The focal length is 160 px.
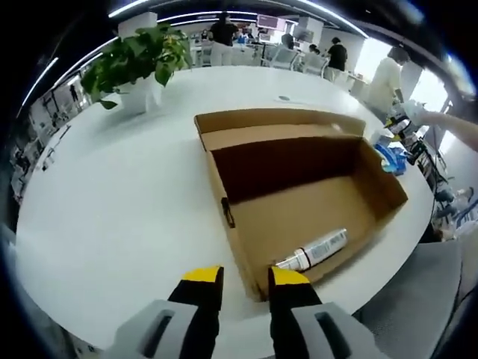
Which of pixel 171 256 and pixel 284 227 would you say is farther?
pixel 284 227

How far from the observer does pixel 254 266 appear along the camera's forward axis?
0.599 feet

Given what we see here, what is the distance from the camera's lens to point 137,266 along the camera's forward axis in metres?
0.166

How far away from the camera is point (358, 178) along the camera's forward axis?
0.271 m

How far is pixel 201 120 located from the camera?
0.273 m

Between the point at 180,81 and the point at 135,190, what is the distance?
61.3cm

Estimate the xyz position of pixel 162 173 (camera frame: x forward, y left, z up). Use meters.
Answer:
(0.253, 0.151, 0.039)

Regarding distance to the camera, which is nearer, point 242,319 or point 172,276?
point 242,319

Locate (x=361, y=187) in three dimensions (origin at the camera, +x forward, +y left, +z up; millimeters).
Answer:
(266, -240, 17)

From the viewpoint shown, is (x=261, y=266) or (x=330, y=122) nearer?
(x=261, y=266)

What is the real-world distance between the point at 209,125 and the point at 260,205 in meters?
0.187

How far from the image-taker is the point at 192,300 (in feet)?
0.213

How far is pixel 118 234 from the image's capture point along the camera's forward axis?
7.27 inches

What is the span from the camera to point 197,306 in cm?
6.1

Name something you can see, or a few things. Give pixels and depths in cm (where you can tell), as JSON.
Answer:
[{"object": "white table", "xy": [111, 216], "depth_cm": 19.8}, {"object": "shoe box", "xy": [299, 201], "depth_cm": 24.0}, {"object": "blue packet", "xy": [389, 157]}]

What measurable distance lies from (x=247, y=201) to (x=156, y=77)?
1.203 feet

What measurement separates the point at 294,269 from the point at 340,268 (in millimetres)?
92

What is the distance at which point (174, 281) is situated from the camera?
6.54 inches
